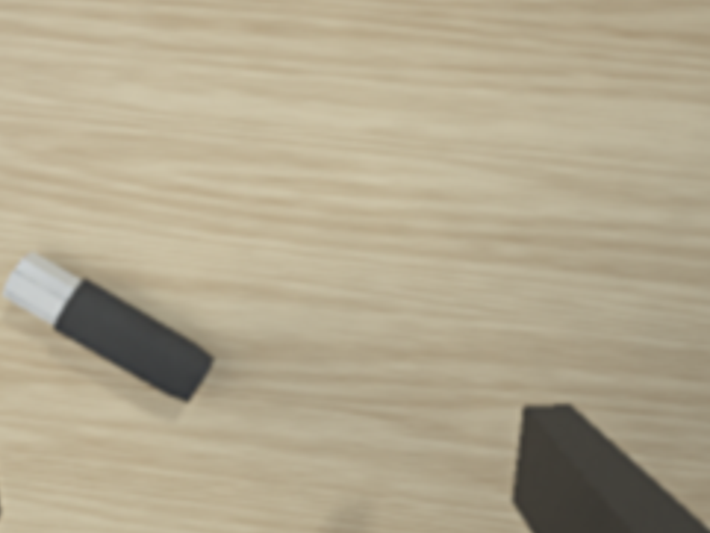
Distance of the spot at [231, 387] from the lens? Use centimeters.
16.8 cm
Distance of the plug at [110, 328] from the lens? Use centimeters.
14.6 cm
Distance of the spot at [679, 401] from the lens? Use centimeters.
18.3 cm
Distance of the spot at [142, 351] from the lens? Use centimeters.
14.8 cm
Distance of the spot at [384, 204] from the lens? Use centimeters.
15.8 cm
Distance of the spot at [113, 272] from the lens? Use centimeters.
15.5 cm
